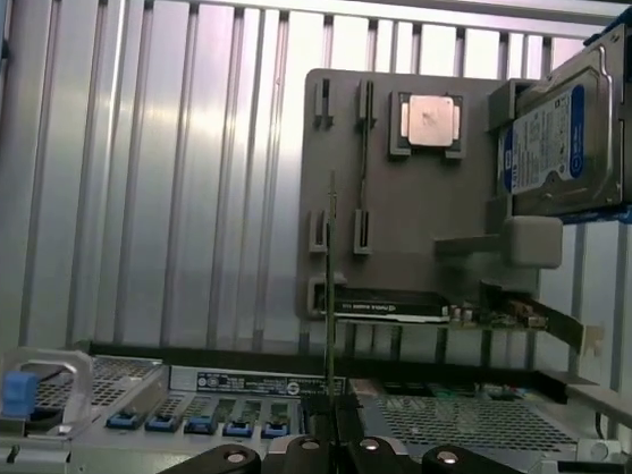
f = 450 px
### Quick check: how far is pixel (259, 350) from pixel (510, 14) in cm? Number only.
37.9

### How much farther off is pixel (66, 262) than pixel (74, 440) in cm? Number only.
16.4

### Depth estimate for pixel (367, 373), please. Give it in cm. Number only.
36.8

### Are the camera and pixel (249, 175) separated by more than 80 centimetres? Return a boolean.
False

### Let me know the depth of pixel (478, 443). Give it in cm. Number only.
24.9

